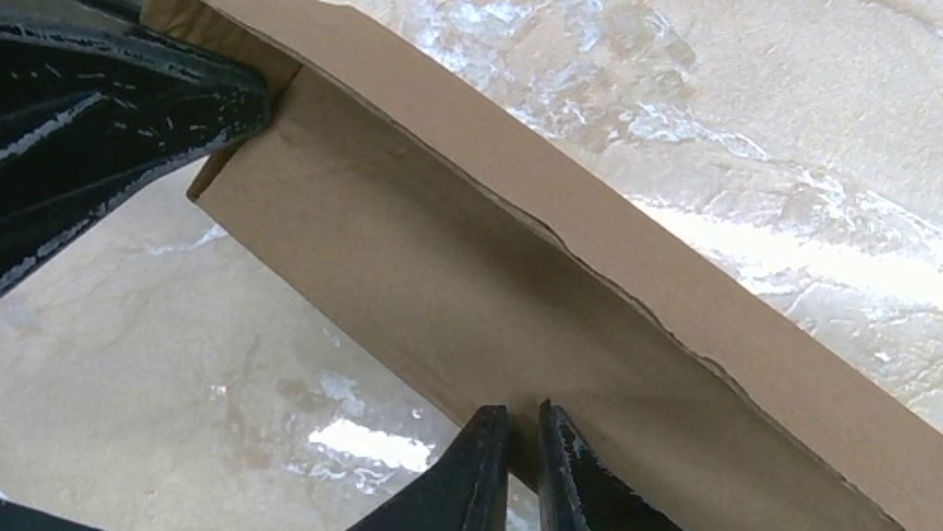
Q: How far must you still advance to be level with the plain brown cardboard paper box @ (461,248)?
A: about 3.2 centimeters
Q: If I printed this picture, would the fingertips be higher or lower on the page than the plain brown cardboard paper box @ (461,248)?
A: lower
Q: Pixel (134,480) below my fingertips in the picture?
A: yes
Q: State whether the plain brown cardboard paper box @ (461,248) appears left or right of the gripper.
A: left
